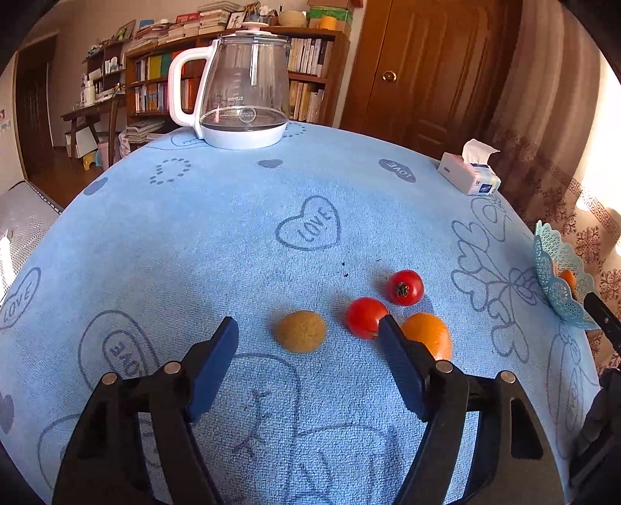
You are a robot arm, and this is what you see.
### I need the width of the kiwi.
I'd put it at 3.2 cm.

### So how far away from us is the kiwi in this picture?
Around 12.8 cm.

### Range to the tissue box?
I'd say 35.0 cm.

